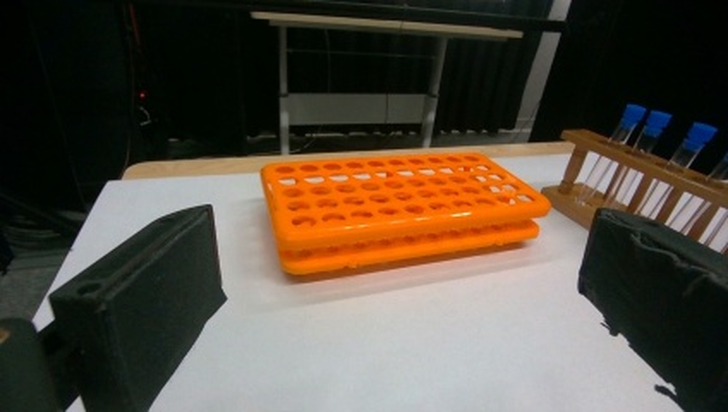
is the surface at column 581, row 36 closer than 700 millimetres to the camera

No

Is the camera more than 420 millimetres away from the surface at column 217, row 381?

No

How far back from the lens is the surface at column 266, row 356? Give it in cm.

Depth: 22.7 centimetres.

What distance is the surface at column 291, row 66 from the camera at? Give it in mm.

Approximately 1971 millimetres.

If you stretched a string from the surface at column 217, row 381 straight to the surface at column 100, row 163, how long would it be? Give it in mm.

Around 1399 millimetres.

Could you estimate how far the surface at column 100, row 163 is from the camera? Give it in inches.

I'd say 51.1 inches.

